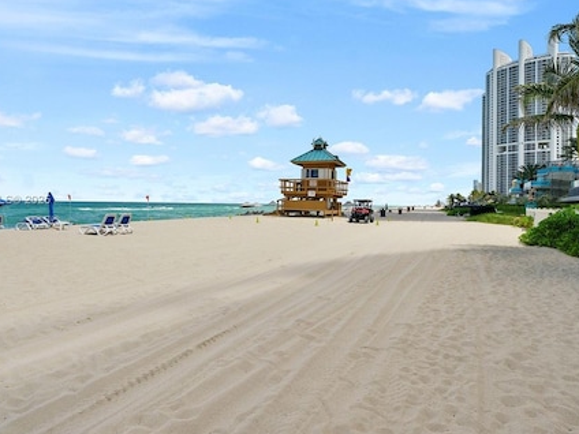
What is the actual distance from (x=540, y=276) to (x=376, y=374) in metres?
7.58

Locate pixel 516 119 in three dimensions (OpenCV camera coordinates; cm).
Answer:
(1113, -478, 2192)

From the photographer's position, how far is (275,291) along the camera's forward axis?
336 inches

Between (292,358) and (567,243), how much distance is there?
13726 millimetres

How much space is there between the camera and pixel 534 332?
581 cm

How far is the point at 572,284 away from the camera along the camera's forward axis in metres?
9.23

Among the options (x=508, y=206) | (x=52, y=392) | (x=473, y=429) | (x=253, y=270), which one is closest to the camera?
(x=473, y=429)

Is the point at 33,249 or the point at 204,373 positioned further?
the point at 33,249

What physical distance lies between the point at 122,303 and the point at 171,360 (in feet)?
10.3

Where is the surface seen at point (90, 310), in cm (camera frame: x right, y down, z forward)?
(-296, 139, 715)

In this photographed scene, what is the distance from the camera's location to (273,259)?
43.5 feet

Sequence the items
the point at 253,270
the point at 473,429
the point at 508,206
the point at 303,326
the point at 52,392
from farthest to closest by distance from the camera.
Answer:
the point at 508,206 > the point at 253,270 > the point at 303,326 > the point at 52,392 > the point at 473,429

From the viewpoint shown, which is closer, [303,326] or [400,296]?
[303,326]

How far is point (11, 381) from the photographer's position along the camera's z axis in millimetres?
4432

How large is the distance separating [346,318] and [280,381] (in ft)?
8.02

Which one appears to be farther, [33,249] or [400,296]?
[33,249]

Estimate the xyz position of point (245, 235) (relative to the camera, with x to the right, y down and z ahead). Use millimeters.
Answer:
(-2191, 906, 23458)

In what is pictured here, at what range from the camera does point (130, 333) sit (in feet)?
19.2

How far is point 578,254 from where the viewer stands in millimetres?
13685

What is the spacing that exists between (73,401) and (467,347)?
4006 mm

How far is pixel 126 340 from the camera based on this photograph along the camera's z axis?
5.59 meters

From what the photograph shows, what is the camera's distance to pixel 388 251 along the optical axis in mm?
15431

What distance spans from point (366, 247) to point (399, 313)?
33.1 feet
